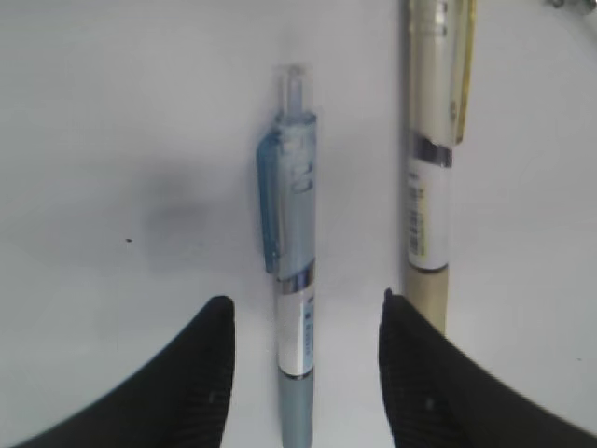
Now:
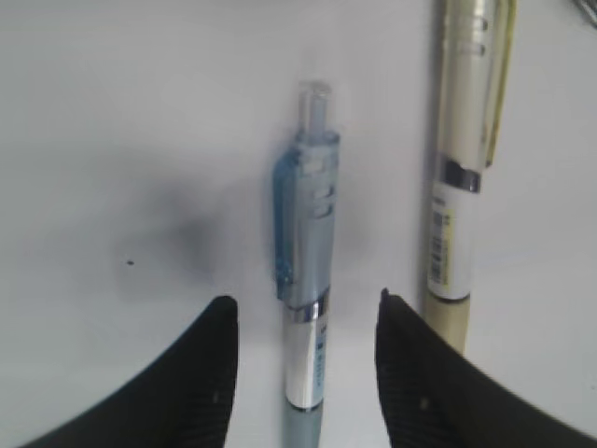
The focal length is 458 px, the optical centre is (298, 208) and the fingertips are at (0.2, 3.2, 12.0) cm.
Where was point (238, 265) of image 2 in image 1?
[230, 242]
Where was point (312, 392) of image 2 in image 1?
[302, 360]
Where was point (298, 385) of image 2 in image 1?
[289, 353]
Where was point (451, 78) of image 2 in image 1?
[417, 59]
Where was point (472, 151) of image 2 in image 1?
[441, 127]
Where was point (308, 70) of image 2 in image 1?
[285, 57]
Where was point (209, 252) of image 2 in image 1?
[204, 230]
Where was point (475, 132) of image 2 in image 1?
[443, 109]
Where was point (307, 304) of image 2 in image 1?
[294, 275]
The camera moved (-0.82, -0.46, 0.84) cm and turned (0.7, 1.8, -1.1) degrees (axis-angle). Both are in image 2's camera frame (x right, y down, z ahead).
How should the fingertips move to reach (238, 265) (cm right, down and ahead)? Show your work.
Same point in image 1: (230, 242)
Lens distortion: small
Without the rotation = (230, 242) rotated by (-0.7, -1.8, 1.1) degrees = (214, 246)
Shift in x = 214 − 238 = -24 px
Pixels from centre = 214 − 298 = -84 px
Depth = (focal length × move right − pixels from centre × move ahead) / shift = (458 × (-0.82) − (-84) × 0.84) / (-24) = (-375.56 − (-70.56)) / (-24) = -305 / (-24) = 12.7 cm
Right of the camera = (x − centre x) × depth / focal length = (238 − 298) × 12.7 / 458 = -1.7 cm
Down from the camera = (y − centre y) × depth / focal length = (265 − 208) × 12.7 / 458 = 1.6 cm
Offset = (right, down, depth) − fingertips = (-1.7, 1.6, 12.7) − (0.2, 3.2, 12.0) = (-1.9, -1.6, 0.7) cm
Between the fingers? maybe
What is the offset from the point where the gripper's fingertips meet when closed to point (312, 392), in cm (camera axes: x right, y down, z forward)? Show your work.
Same point in image 1: (302, 360)
Lens distortion: small
Without the rotation = (302, 360) rotated by (-0.7, -1.8, 1.1) degrees = (285, 366)
Shift in x = 285 − 312 = -27 px
Pixels from centre = 285 − 298 = -13 px
Depth = (focal length × move right − pixels from centre × move ahead) / shift = (458 × (-0.82) − (-13) × 0.84) / (-27) = (-375.56 − (-10.92)) / (-27) = -364.64 / (-27) = 13.5 cm
Right of the camera = (x − centre x) × depth / focal length = (312 − 298) × 13.5 / 458 = 0.4 cm
Down from the camera = (y − centre y) × depth / focal length = (392 − 208) × 13.5 / 458 = 5.4 cm
Offset = (right, down, depth) − fingertips = (0.4, 5.4, 13.5) − (0.2, 3.2, 12.0) = (0.2, 2.2, 1.5) cm
Between the fingers? no
